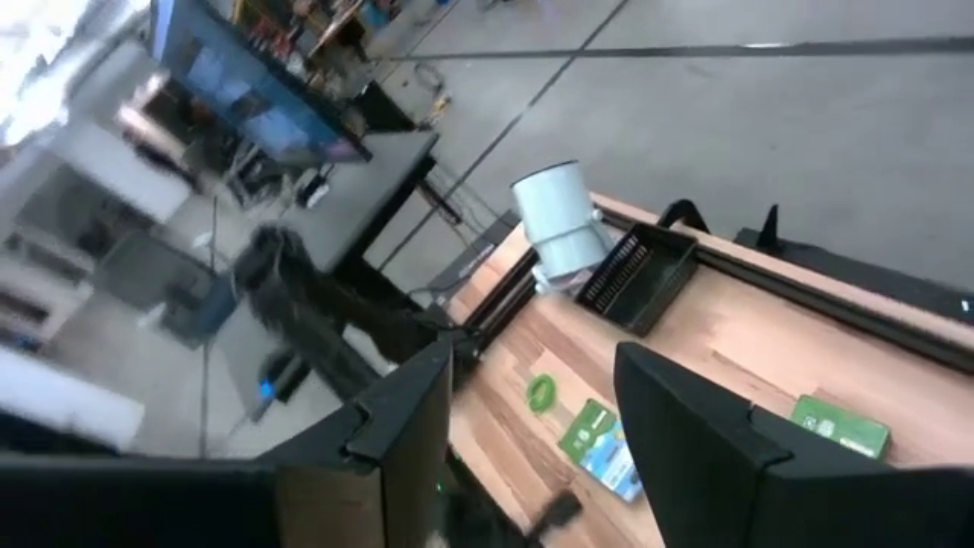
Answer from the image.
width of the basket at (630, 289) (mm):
153
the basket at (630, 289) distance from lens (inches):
28
